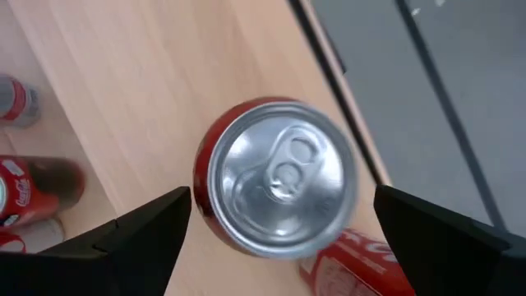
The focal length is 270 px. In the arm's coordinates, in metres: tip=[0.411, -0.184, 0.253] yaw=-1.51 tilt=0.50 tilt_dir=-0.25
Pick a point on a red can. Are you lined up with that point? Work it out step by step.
Red can: pixel (275, 178)
Where the gripper would land: (286, 194)
Gap right in the image ~ -0.006 m
Gap up in the image ~ 0.006 m
Image right, in the arm's axes = (cos(yaw), sin(yaw)) = (cos(-1.51), sin(-1.51)) = (0.061, -0.998)
Image up, in the arm's axes = (-sin(yaw), cos(yaw)) = (0.998, 0.061)
Move = gap right * image right + gap up * image up = -0.006 * (0.061, -0.998) + 0.006 * (0.998, 0.061) = (0.006, 0.006) m
New position = tip + move = (0.411, -0.184) + (0.006, 0.006) = (0.417, -0.178) m
Distance to move = sqrt(0.006**2 + 0.006**2) = 0.008 m
Lined up (within 0.02 m)? 0.008 < 0.02, so yes
